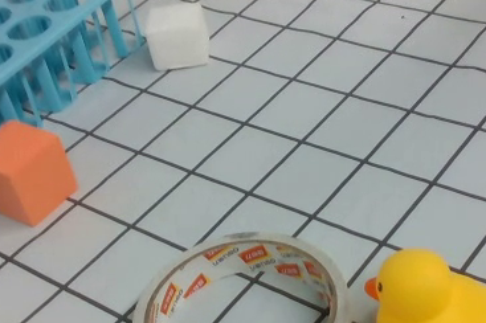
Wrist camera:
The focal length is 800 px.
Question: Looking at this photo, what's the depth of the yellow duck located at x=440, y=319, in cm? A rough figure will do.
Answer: ~31 centimeters

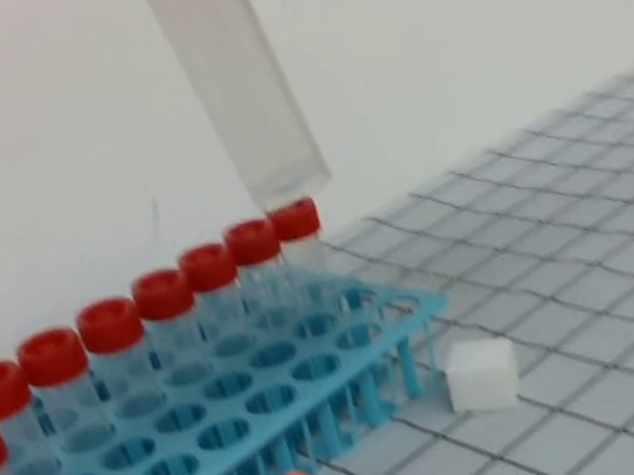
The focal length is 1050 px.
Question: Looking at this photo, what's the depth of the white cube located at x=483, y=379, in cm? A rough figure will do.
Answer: ~55 centimeters

